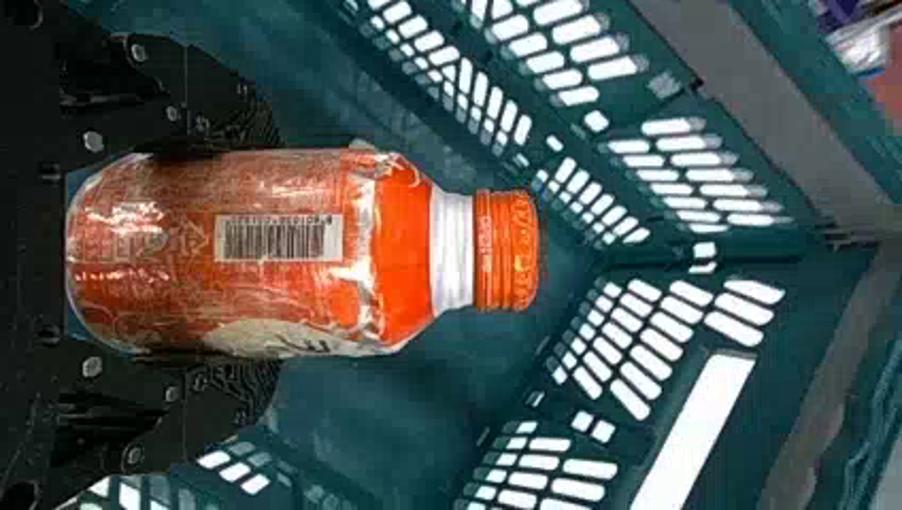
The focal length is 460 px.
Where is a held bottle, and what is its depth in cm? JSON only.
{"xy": [264, 249], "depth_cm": 13.1}
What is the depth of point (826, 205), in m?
0.221
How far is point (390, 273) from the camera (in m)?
0.130
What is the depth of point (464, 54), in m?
0.294
